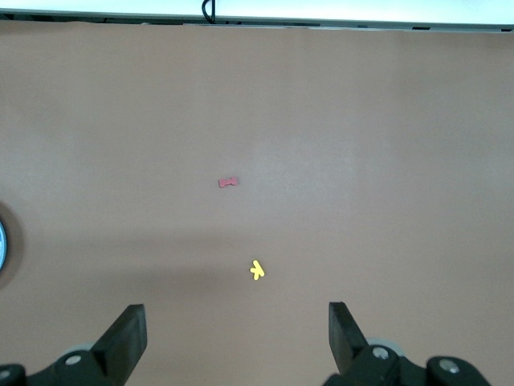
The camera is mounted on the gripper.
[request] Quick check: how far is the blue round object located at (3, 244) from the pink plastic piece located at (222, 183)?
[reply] 415 millimetres
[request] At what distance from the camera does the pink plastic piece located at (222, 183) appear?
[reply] 600 millimetres
